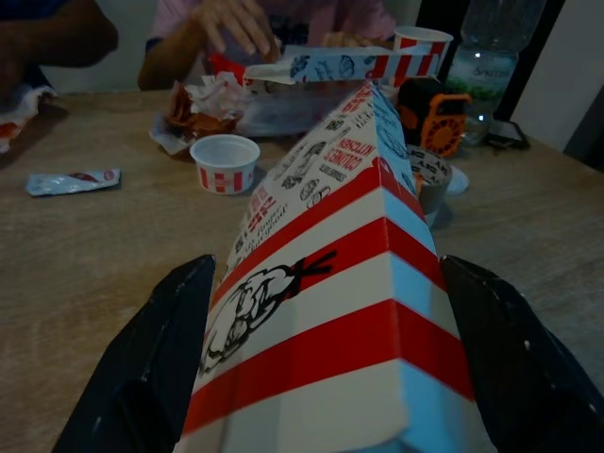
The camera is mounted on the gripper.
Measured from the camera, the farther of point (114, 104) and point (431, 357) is point (114, 104).
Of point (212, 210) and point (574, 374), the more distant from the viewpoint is point (212, 210).
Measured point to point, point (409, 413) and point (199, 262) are 2.4 inches apart.
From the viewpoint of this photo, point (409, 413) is 2.8 inches away.
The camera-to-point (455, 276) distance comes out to 3.9 inches.
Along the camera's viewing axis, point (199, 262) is 3.9 inches out.
